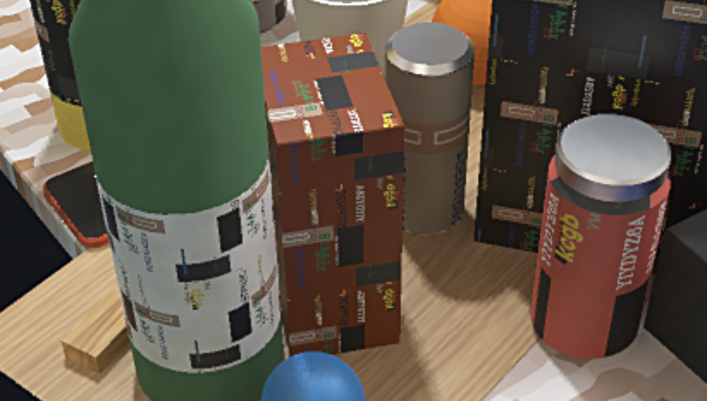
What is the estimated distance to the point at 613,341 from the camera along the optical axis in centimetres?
70.1

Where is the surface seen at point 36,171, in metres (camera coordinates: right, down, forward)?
(-0.223, -0.021, 0.854)

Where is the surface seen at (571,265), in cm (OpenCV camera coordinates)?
(11.9, 3.6, 66.7)

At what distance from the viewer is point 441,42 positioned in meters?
0.728

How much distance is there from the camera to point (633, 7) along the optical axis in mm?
652

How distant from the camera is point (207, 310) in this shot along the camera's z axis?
0.628 meters

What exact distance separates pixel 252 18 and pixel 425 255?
0.883 ft

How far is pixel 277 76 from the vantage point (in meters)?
0.652

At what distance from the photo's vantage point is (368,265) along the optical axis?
2.224ft

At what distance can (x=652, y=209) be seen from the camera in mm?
640

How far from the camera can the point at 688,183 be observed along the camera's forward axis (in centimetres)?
71.5
